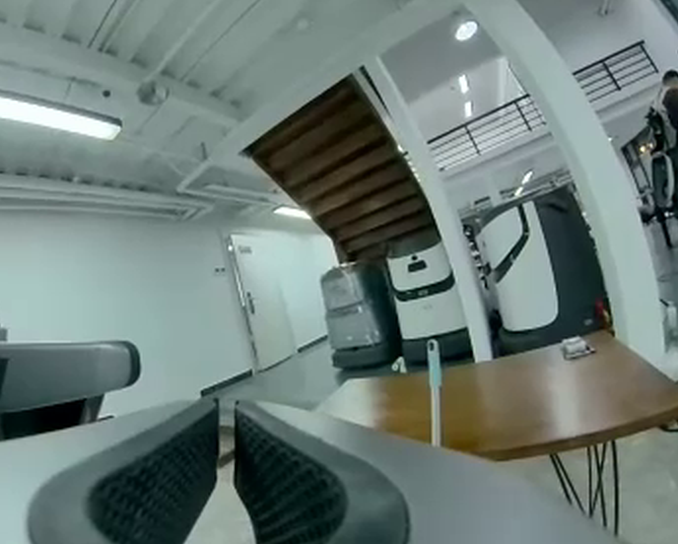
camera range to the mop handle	0.64 m.
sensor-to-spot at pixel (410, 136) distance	1.96 m.
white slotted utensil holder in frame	No.
